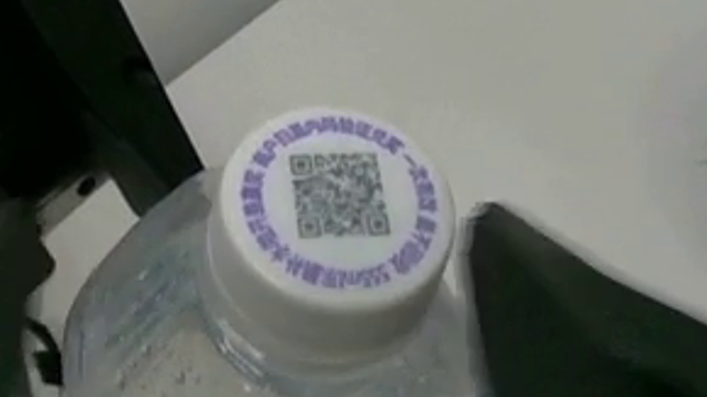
How far should the jaws open to grab the white QR-code cap? I need it in m.
0.029 m

depth from camera for the white QR-code cap
I need it in m.
0.118 m

